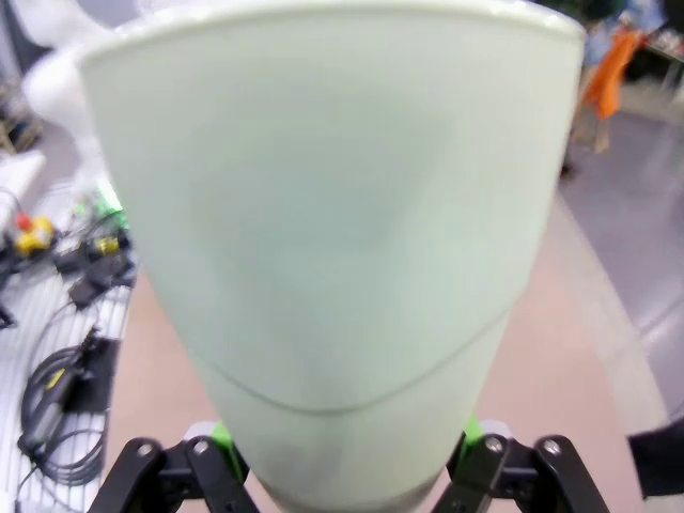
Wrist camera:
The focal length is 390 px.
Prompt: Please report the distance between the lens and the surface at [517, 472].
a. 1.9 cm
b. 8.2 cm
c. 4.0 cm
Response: b

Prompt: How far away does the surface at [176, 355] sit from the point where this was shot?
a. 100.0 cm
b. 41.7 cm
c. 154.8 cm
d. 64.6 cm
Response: b

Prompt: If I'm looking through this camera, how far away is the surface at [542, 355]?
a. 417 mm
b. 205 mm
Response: a

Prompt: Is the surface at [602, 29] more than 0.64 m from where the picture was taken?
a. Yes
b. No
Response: a

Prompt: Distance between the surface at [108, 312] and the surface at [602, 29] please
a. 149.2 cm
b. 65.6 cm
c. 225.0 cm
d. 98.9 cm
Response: c

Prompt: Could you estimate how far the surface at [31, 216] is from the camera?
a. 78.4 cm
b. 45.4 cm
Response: a

